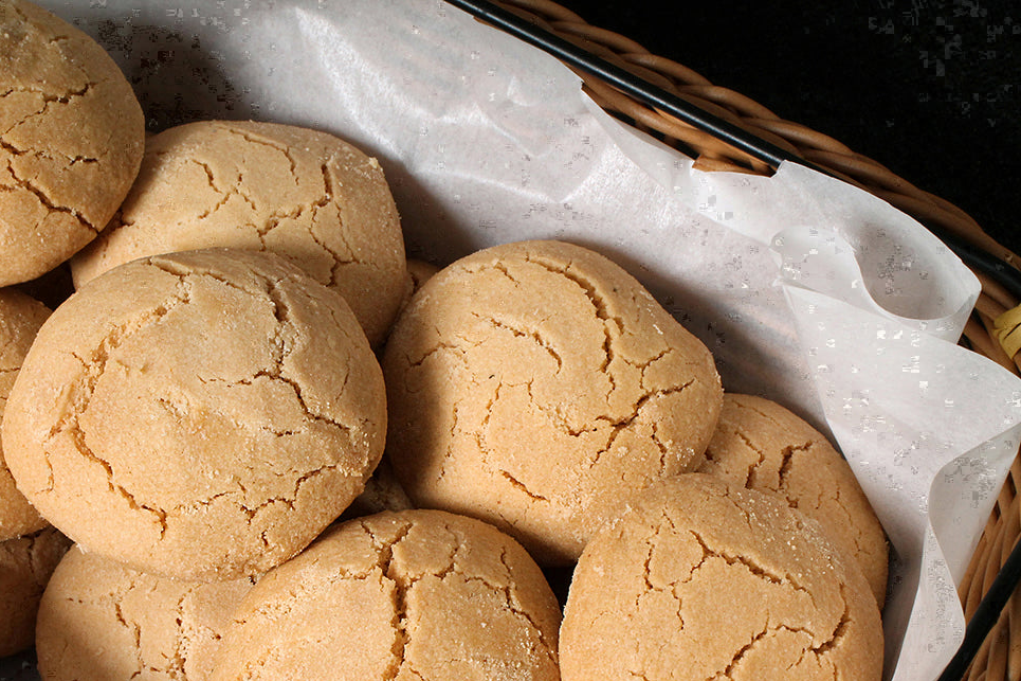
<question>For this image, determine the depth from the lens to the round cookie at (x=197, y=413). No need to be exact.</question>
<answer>The distance between the lens and the round cookie at (x=197, y=413) is 0.25 m.</answer>
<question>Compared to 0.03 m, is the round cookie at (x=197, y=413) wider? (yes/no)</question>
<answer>Yes.</answer>
